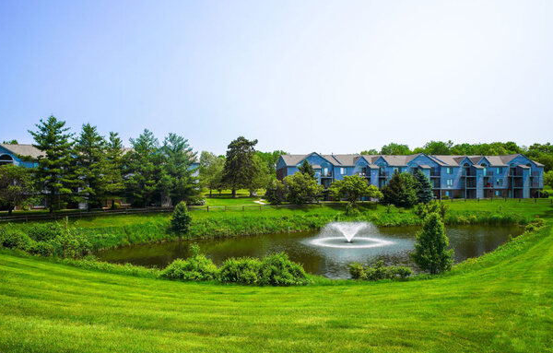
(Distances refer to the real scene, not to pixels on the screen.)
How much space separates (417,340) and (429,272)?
14.3m

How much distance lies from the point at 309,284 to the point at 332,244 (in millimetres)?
16328

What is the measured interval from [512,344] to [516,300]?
152 inches

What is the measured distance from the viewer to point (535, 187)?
240 ft

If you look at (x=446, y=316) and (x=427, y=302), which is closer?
(x=446, y=316)

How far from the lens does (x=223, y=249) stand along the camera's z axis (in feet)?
110

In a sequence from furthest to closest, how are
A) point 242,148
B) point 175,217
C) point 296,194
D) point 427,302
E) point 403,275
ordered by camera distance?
1. point 242,148
2. point 296,194
3. point 175,217
4. point 403,275
5. point 427,302

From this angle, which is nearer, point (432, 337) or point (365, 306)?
point (432, 337)

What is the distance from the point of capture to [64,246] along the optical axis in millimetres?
22308

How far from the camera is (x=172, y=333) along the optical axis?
821cm

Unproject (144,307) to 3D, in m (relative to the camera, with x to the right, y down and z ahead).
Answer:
(-4.49, 4.46, 10.82)

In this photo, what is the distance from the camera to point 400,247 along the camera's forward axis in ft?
104

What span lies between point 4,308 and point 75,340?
13.1ft

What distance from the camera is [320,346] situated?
24.5 ft

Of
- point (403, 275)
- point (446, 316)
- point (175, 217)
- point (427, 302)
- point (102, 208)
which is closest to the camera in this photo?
point (446, 316)

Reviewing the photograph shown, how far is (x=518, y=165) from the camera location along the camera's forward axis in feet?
244

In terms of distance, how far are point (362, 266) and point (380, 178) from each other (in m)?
51.6

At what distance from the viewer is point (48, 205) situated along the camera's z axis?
1802 inches

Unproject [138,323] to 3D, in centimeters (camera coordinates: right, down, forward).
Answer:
(-382, 409, 881)

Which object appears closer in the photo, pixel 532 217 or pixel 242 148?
pixel 532 217

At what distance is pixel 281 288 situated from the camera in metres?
16.4

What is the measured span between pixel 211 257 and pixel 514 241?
93.8 ft

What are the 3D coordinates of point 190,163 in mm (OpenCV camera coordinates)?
(-12999, -1919, 48382)
